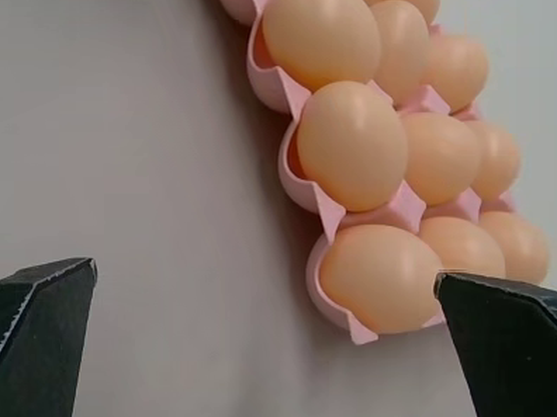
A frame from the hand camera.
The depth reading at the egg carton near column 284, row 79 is 20.5 centimeters.
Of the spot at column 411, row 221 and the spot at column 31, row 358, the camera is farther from the spot at column 411, row 221.
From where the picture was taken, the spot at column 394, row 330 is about 19.7 centimeters away.
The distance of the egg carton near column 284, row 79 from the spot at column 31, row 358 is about 15.6 centimeters.
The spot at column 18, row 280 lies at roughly 7.2 centimeters from the camera.
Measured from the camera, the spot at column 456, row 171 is 23.3 centimeters away.
